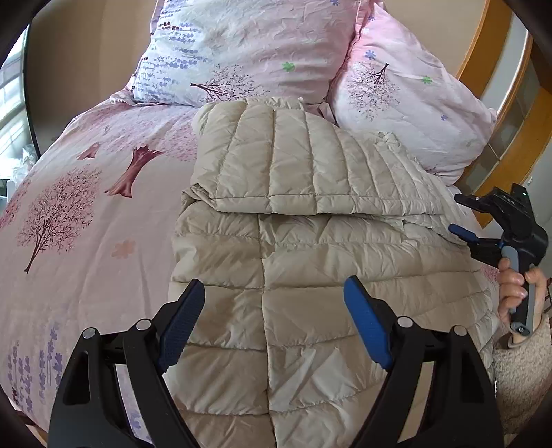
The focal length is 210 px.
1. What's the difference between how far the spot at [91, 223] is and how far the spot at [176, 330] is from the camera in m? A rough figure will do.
around 0.08 metres
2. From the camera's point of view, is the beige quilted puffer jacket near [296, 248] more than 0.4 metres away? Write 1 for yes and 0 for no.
0
